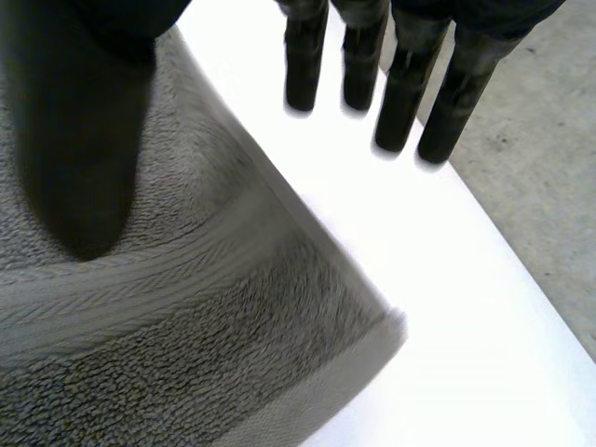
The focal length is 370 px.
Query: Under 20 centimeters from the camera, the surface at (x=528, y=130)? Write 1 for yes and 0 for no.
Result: 0
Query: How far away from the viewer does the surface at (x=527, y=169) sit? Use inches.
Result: Looks like 19.9 inches.
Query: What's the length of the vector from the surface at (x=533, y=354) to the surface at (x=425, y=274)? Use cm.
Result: Best guess: 17.0 centimeters.
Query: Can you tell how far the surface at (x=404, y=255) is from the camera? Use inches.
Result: About 14.2 inches from the camera.
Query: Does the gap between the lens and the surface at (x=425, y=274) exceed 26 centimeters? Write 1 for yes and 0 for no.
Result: 1
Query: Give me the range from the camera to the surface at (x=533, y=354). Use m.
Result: About 0.404 meters from the camera.
